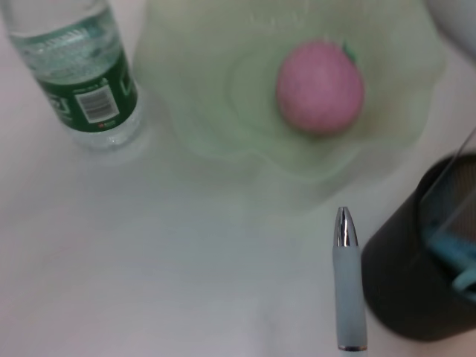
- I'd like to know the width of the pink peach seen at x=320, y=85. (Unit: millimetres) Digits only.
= 62
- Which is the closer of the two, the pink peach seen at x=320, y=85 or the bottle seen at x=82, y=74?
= bottle
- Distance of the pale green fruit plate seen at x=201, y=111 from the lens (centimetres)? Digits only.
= 34.0
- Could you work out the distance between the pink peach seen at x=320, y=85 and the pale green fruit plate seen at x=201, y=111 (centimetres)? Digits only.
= 9.1
